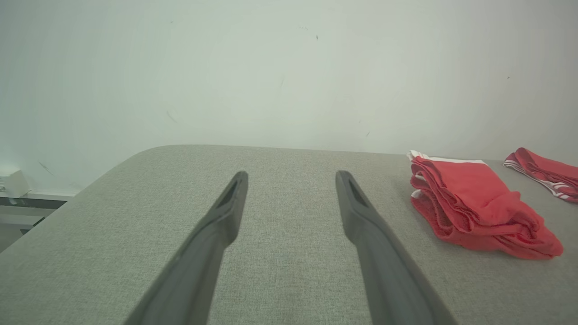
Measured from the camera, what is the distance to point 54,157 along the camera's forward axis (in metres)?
0.671

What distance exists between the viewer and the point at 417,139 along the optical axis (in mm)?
680

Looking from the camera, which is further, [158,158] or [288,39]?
[288,39]

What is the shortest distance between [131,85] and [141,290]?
23.81 inches

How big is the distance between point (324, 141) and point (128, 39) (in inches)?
23.45

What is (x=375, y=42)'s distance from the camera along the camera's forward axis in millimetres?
561

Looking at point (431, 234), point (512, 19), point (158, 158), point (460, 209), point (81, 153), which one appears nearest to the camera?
point (460, 209)

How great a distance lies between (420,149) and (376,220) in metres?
0.732

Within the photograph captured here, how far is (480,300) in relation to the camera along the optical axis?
0.683 feet

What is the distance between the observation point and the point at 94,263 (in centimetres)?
22.0

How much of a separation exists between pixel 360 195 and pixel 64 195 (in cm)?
103.7

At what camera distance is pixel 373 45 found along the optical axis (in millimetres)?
563

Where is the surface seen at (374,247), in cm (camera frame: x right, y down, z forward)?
(2.8, 2.5, 7.3)

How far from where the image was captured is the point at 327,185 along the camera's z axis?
1.167 feet

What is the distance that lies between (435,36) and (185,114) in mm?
715

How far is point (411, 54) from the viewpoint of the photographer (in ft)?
1.882

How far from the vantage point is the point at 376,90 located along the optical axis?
0.613 metres

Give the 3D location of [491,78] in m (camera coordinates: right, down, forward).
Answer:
(0.583, -0.271, 0.602)

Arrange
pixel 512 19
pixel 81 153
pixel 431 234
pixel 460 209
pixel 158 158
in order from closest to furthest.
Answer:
pixel 460 209, pixel 431 234, pixel 158 158, pixel 512 19, pixel 81 153

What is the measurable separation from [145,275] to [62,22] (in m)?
0.723

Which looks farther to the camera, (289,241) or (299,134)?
(299,134)

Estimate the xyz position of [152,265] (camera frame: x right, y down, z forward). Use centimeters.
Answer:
(-14.2, 9.7, 22.2)

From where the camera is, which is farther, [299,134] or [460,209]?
[299,134]
